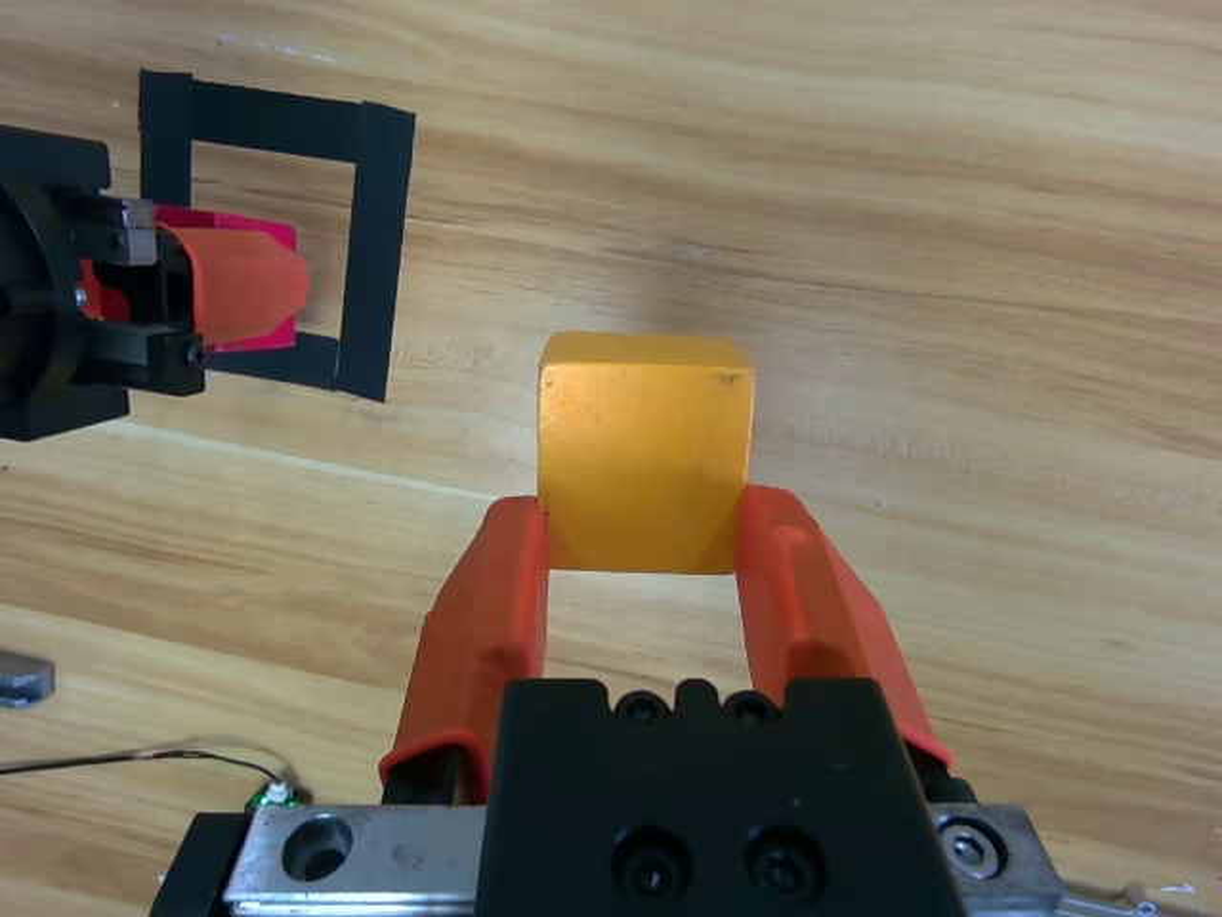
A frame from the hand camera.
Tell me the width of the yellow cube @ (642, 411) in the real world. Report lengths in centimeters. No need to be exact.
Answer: about 4 cm
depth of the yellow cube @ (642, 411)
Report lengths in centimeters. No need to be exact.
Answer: about 14 cm
